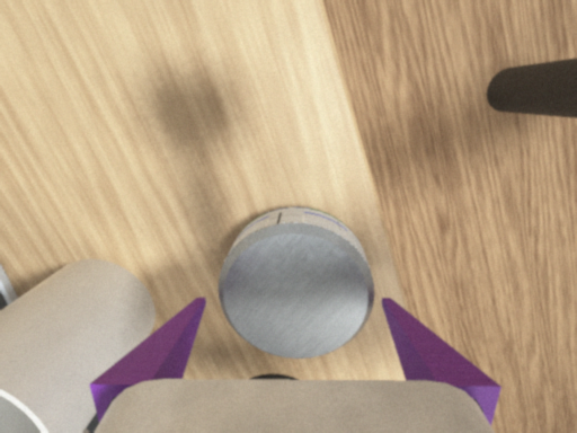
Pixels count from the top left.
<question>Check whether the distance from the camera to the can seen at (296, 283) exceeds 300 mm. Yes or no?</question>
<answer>no</answer>
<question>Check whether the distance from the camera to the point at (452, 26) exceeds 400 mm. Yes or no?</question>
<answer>yes</answer>
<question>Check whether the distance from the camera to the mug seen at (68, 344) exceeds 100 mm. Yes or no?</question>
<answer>yes</answer>
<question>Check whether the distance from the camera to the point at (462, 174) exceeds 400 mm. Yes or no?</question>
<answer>yes</answer>
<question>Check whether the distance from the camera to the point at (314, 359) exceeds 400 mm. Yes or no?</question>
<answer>no</answer>
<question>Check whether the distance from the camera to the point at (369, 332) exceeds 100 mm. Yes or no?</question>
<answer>yes</answer>
